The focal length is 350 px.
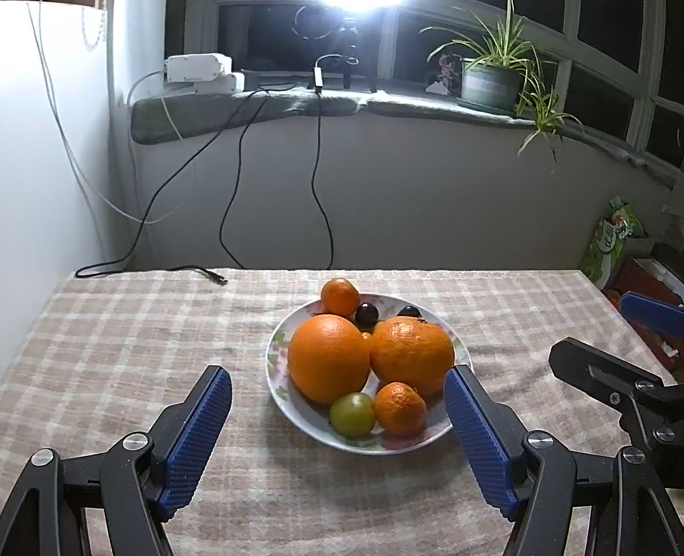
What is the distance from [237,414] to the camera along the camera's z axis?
0.27 m

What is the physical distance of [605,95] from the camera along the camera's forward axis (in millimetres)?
1287

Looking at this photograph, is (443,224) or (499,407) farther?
(443,224)

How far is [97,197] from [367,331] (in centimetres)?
51.8

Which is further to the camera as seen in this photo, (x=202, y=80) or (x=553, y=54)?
(x=553, y=54)

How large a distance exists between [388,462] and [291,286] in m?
0.24

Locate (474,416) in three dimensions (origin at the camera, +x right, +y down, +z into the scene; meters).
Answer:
(0.038, 0.039, 0.090)

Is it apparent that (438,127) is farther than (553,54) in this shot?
No

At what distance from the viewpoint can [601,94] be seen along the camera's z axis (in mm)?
1288

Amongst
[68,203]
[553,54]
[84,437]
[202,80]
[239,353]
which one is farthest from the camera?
[553,54]

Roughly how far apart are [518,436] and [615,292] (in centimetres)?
100.7

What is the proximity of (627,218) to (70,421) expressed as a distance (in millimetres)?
1150

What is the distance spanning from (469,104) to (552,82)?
43.78 inches

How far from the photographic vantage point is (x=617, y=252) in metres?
0.74

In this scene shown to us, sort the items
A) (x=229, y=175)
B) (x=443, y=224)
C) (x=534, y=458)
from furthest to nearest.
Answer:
1. (x=443, y=224)
2. (x=229, y=175)
3. (x=534, y=458)

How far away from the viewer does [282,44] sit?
3.708 feet

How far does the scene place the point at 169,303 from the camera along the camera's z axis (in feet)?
1.22

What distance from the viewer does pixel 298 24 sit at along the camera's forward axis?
1.09 m

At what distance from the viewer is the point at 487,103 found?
650mm

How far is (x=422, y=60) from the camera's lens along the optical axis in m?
1.16

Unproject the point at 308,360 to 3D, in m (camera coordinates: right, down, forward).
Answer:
(-0.025, 0.060, 0.253)

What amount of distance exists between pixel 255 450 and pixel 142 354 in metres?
0.16

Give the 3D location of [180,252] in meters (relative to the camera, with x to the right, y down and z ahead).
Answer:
(-0.339, -0.053, 0.684)
